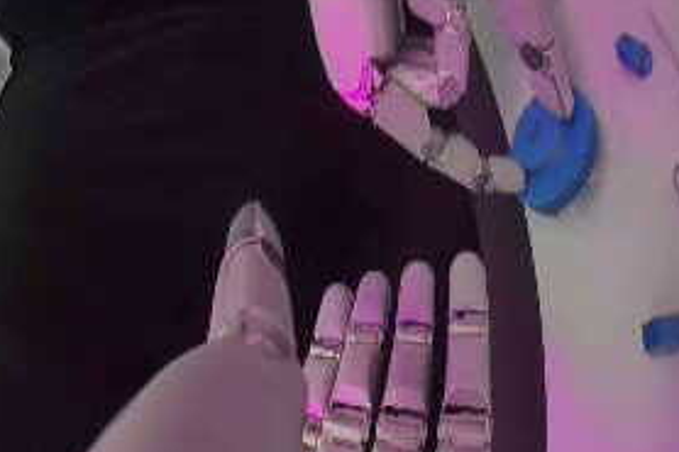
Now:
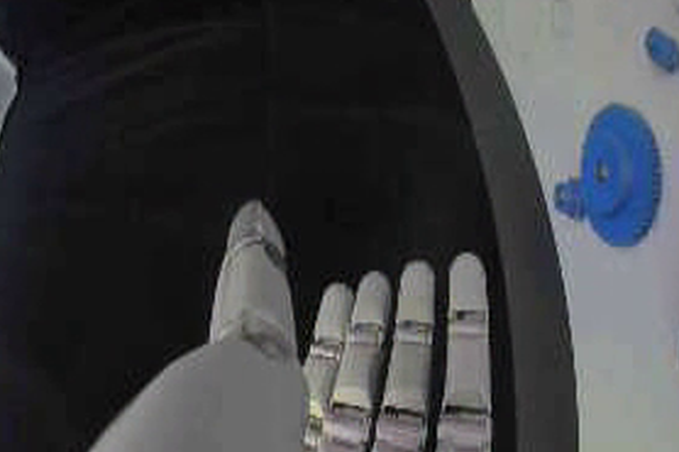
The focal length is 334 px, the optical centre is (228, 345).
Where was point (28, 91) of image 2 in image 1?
[23, 71]
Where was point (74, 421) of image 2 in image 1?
[69, 403]
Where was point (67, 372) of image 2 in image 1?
[61, 354]
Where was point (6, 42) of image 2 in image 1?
[1, 22]
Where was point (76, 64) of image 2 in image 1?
[73, 45]
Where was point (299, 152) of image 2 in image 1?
[296, 140]
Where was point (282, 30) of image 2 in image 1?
[281, 17]
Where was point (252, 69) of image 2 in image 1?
[251, 56]
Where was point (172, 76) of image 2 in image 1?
[169, 60]
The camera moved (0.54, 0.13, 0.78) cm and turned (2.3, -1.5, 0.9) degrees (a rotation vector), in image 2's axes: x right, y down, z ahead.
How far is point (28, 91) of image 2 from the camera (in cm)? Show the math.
Same point in image 1: (23, 71)
Lens distortion: too large to triangulate
Depth by eye ≈ 116.5 cm
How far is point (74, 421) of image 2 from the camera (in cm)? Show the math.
Same point in image 1: (69, 403)
Lens distortion: too large to triangulate
Depth by eye ≈ 67.7 cm
